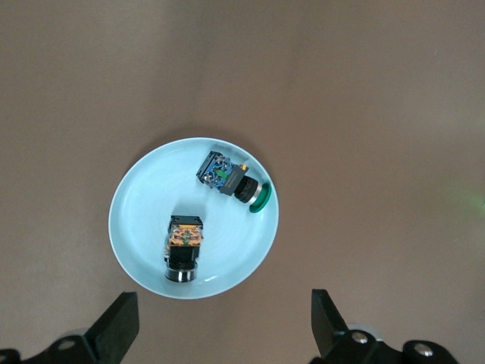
fingertips → the orange switch @ <184, 248>: 16 centimeters
alignment offset from the gripper axis to the light blue plate @ <144, 204>: 10 centimeters to the left, 3 centimeters up
approach-axis distance from the fingertips to the light blue plate @ <144, 204>: 15 centimeters
